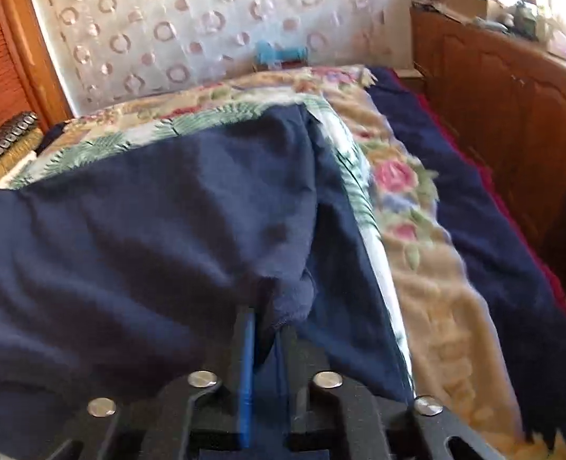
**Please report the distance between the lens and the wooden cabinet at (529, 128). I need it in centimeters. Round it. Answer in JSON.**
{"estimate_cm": 91}

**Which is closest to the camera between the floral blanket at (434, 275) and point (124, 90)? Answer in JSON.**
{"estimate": "floral blanket at (434, 275)"}

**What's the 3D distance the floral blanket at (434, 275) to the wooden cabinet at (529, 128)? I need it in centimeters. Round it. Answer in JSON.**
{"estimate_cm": 88}

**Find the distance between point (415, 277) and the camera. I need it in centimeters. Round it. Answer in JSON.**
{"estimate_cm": 53}

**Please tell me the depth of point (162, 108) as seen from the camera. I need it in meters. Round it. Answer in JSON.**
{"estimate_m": 1.20}

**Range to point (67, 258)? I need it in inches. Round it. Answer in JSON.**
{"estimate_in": 9}

